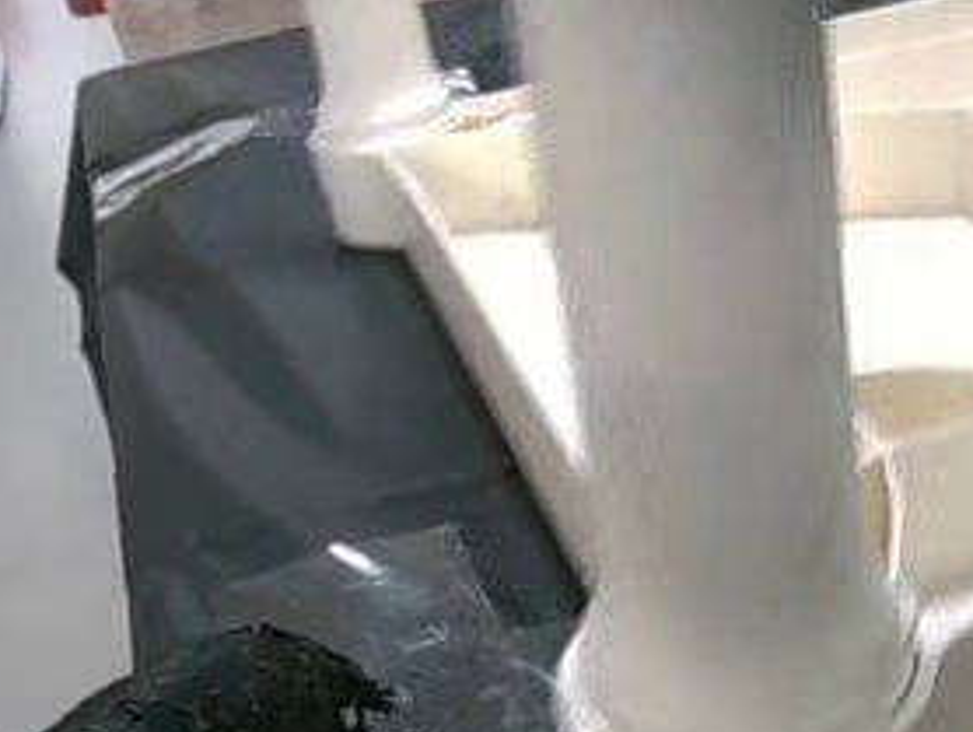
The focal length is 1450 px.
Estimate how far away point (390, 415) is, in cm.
38.2
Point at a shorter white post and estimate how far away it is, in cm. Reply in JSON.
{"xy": [383, 92], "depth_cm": 45.9}
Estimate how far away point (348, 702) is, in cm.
10.2
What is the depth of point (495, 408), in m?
0.367
